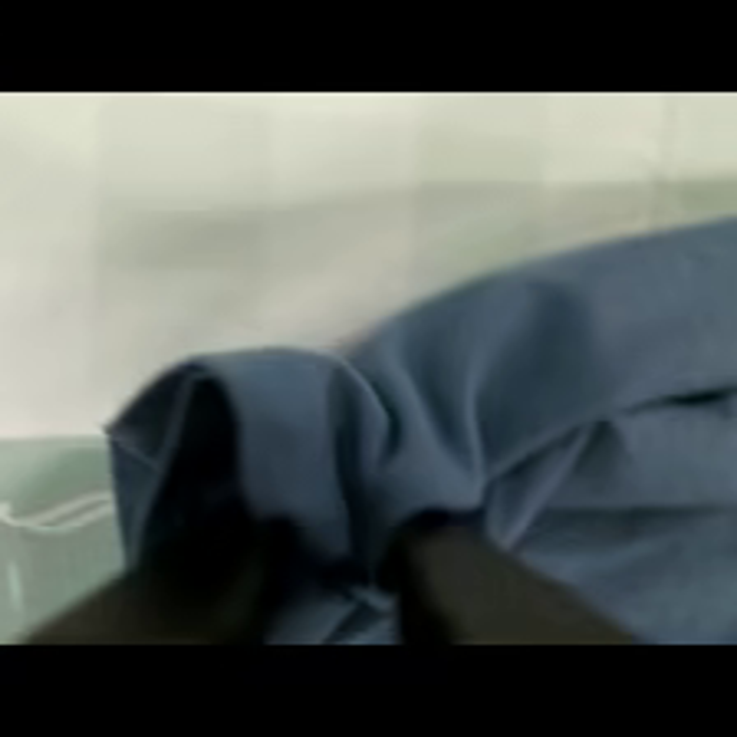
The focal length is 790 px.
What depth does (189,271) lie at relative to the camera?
0.182m

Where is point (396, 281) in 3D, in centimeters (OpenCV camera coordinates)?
(1.4, -2.6, 20.2)

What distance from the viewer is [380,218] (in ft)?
0.649

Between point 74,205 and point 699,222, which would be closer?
point 74,205

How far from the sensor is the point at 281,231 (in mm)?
189

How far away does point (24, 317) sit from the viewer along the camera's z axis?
0.170 m

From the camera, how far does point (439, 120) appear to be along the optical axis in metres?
0.199

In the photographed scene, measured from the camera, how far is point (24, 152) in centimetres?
16.5

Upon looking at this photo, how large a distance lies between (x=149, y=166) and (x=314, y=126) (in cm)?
4.0

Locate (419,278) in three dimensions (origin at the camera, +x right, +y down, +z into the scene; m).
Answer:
(0.020, -0.027, 0.205)

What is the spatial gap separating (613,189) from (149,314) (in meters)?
0.134

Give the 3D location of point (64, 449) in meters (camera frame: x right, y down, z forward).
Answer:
(-0.063, 0.015, 0.178)

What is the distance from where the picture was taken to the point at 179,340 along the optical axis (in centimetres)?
18.4

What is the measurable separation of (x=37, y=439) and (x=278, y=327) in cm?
6.0

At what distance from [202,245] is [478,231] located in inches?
2.90

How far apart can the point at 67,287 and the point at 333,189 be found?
0.066 meters

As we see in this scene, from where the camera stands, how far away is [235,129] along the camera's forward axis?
0.592ft

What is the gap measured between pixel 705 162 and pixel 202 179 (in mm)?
151

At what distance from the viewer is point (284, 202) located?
0.188 meters
